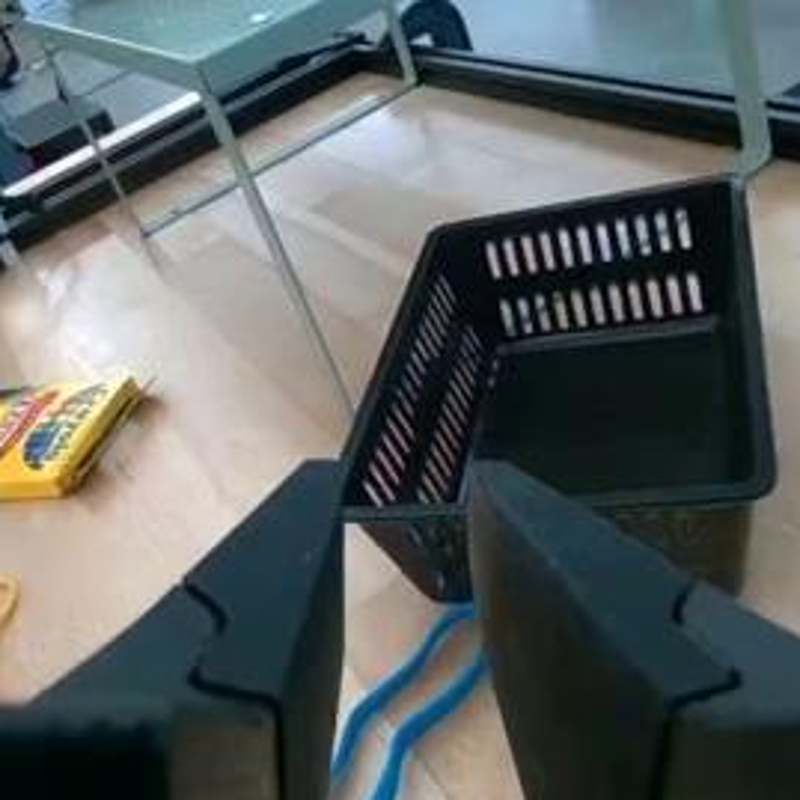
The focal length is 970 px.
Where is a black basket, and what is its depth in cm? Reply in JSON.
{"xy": [572, 364], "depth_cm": 35.9}
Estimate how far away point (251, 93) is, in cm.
75.4
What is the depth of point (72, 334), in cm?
55.1
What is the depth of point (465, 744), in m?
0.248
